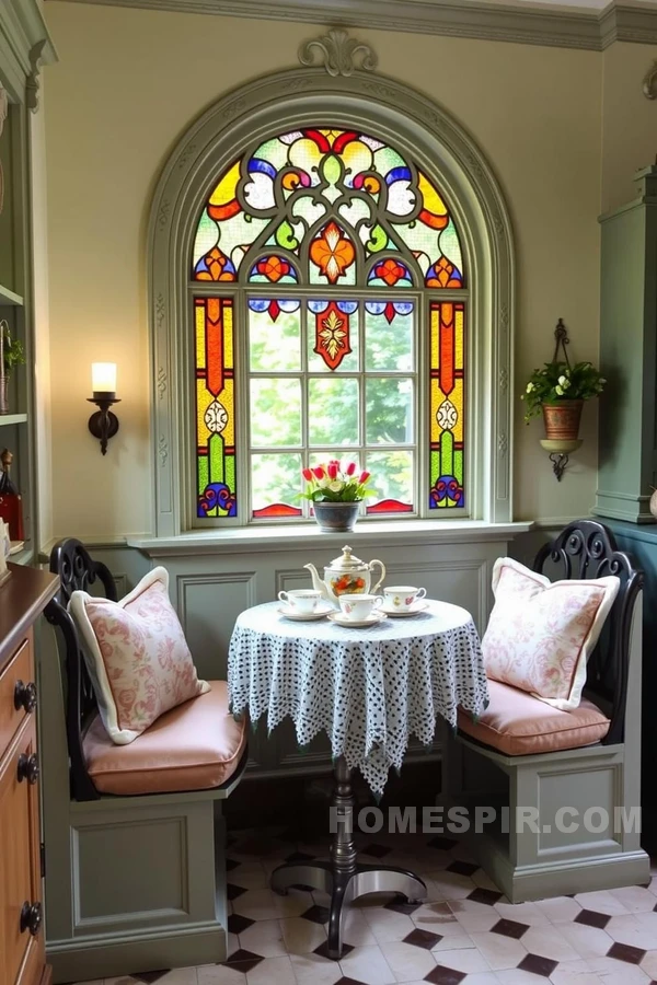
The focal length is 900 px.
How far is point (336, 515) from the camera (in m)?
3.283
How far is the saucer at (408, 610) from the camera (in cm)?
280.5
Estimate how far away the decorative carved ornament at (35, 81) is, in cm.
266.8
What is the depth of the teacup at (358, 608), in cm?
266.8
